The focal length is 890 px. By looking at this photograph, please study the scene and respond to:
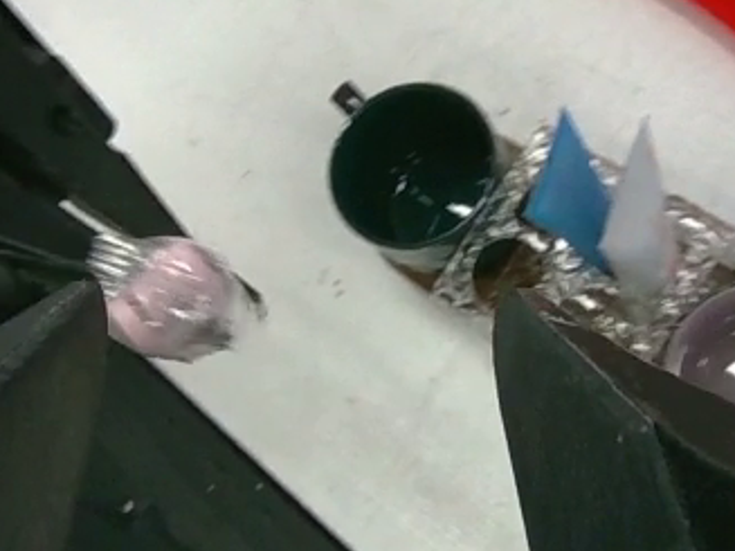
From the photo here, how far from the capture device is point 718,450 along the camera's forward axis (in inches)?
3.17

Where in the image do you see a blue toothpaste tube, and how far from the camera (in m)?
(572, 194), 0.363 m

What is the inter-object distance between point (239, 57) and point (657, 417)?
582 millimetres

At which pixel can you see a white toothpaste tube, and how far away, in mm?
(639, 212), 333 mm

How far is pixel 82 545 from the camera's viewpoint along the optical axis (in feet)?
1.97

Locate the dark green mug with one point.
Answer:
(414,165)

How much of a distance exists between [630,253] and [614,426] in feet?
0.86

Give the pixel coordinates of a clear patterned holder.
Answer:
(590,275)

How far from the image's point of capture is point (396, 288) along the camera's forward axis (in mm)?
553

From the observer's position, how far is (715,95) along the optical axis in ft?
1.65

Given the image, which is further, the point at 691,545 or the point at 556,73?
the point at 556,73

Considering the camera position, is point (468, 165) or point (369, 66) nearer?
point (468, 165)

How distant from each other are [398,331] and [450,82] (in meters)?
0.16

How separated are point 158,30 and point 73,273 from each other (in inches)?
18.39

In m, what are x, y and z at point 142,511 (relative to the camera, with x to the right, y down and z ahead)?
(-0.148, 0.154, 0.588)

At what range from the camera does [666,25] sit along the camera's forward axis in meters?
0.52

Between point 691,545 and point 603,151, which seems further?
point 603,151

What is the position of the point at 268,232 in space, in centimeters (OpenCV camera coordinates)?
(-6.7, -2.9, 59.5)

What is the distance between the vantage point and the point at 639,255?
348mm

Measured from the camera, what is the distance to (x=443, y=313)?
539 millimetres

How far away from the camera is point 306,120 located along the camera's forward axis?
0.60 meters
